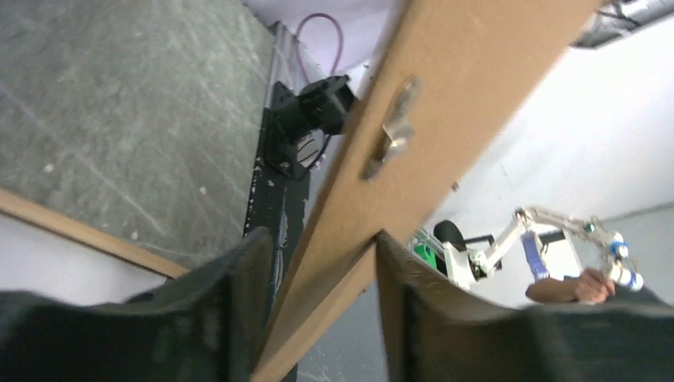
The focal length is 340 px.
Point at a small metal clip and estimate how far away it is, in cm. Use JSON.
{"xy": [399, 131], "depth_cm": 11.1}
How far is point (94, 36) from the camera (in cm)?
38.5
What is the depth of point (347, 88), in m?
0.544
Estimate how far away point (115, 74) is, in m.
0.392
